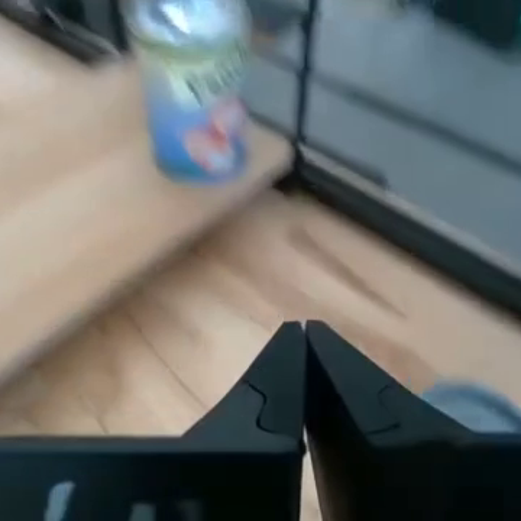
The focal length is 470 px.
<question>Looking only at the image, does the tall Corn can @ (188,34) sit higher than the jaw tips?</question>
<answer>yes</answer>
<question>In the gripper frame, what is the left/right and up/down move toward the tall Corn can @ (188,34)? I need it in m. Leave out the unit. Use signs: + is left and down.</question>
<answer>+0.046, -0.084</answer>
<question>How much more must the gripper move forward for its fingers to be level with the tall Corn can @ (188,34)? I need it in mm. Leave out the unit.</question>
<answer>183</answer>
